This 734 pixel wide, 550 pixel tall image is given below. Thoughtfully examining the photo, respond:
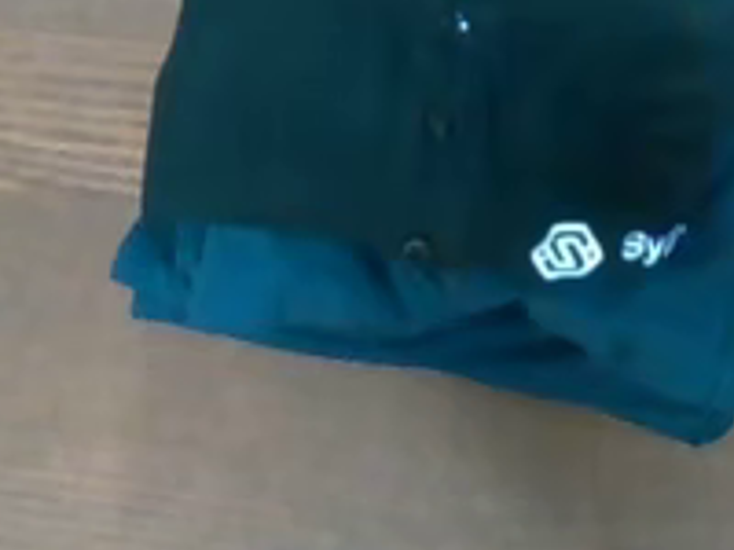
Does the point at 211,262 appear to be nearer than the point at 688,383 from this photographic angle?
No

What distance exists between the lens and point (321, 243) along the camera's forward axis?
1.458 feet

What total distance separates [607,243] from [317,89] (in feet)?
0.370

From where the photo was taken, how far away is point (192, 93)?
424mm

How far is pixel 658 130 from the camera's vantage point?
0.408 m

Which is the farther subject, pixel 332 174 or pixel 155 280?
pixel 155 280

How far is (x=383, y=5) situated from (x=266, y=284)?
0.371 ft

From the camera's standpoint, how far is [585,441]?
1.512 ft

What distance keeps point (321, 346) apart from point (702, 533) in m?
0.166

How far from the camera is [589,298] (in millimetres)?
408

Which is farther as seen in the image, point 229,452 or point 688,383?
point 229,452

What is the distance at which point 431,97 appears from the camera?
409 millimetres

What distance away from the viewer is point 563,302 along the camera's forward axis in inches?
16.17

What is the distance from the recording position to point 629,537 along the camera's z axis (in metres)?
0.445

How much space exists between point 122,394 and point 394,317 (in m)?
0.118

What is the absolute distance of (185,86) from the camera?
425mm

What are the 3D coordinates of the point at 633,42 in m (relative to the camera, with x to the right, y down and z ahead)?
(0.095, -0.083, 0.415)

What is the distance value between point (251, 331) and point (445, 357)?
3.07 inches

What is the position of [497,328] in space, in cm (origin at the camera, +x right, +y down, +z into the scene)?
(5.0, 2.0, 44.9)

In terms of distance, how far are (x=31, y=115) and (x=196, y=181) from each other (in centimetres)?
16.0

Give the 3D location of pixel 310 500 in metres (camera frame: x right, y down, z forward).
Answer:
(-0.020, 0.086, 0.468)
